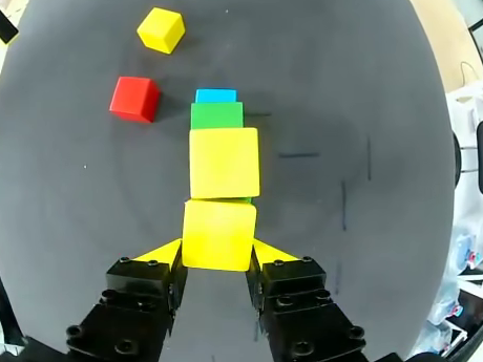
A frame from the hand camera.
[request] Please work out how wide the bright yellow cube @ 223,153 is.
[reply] The span of the bright yellow cube @ 223,153 from edge to edge is 29 millimeters.
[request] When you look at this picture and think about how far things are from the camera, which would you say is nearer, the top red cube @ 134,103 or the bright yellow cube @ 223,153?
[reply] Comparing the top red cube @ 134,103 with the bright yellow cube @ 223,153, the nearer to the camera is the bright yellow cube.
